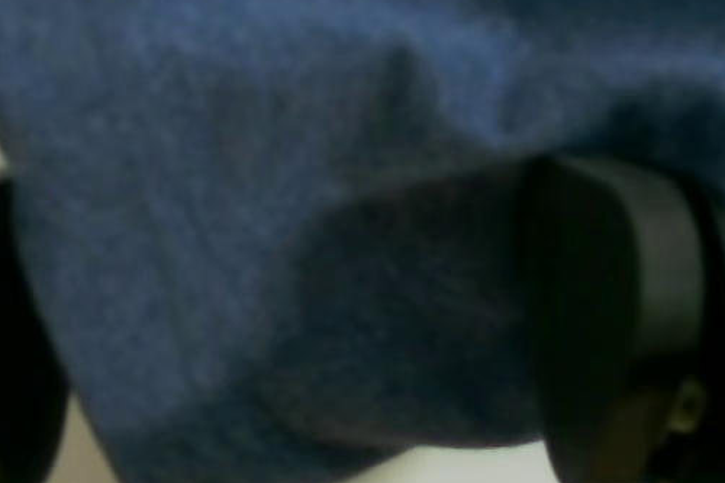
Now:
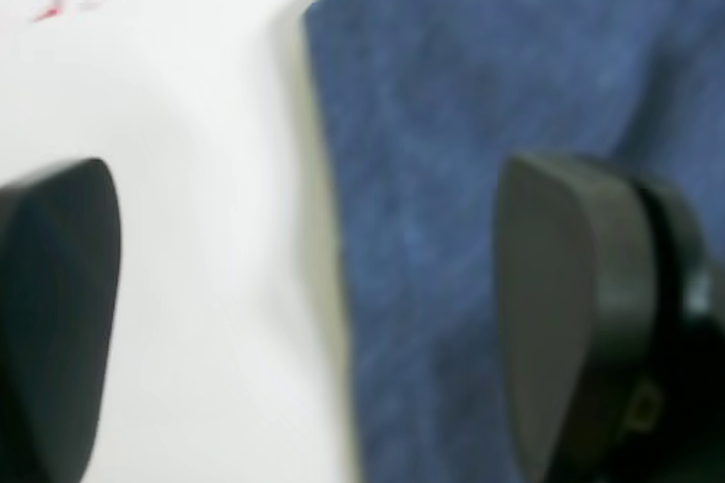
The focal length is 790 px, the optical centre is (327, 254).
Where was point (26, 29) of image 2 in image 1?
out of view
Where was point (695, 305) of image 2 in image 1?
on the gripper
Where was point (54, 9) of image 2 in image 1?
out of view
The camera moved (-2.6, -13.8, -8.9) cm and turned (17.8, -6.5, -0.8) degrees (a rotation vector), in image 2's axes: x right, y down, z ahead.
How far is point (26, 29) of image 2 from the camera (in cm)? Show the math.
Match in image 1: out of view, so can't triangulate
Depth ≈ 26.0 cm
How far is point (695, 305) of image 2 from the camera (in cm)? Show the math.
Match in image 1: it moves with the camera, so can't triangulate
Depth ≈ 7.5 cm
